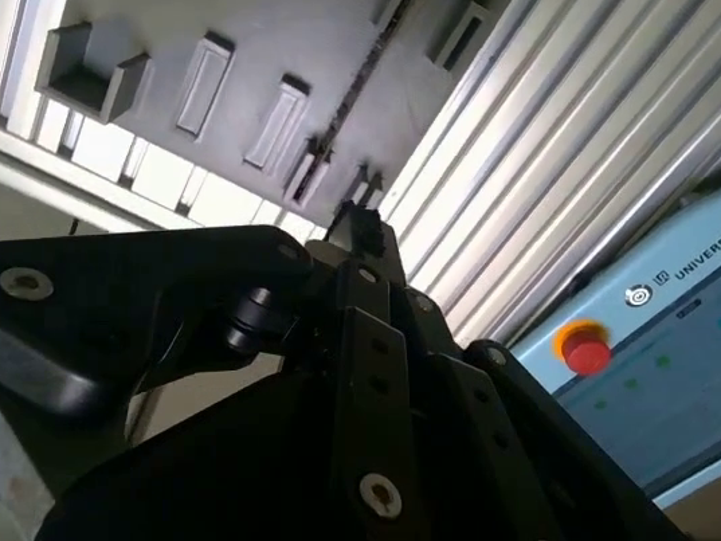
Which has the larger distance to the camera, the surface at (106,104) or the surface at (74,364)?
The surface at (106,104) is deeper.
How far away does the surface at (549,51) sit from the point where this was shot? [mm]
304mm or so.
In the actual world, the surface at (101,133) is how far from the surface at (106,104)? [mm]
About 58mm.
